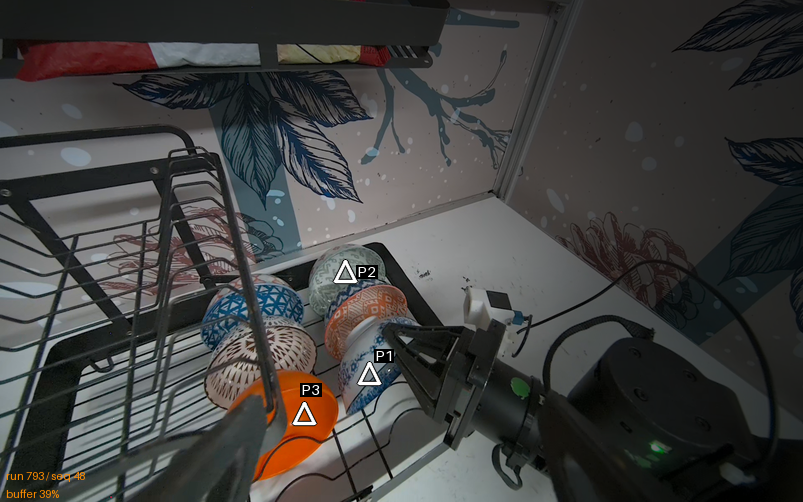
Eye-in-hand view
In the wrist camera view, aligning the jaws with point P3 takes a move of 9.8 centimeters left and 19.4 centimeters down.
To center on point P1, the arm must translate left.
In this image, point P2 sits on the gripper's left.
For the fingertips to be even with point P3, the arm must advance 13.2 centimeters.
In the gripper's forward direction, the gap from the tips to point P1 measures 12.4 centimeters.
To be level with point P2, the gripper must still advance 29.8 centimeters.
